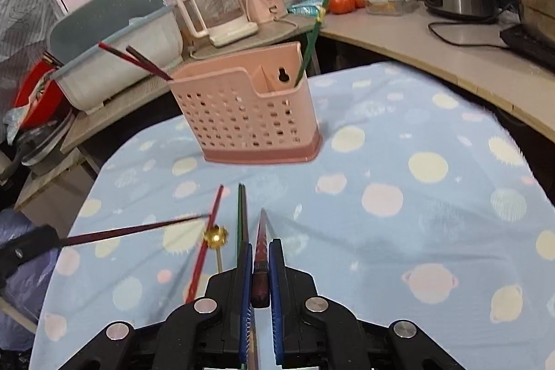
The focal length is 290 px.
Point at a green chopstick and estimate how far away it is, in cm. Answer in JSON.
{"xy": [309, 52], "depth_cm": 31.0}
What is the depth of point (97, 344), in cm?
5.2
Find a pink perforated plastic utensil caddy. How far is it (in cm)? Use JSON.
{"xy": [237, 104], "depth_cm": 34.6}
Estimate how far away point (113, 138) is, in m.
0.742
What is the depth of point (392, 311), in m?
0.204
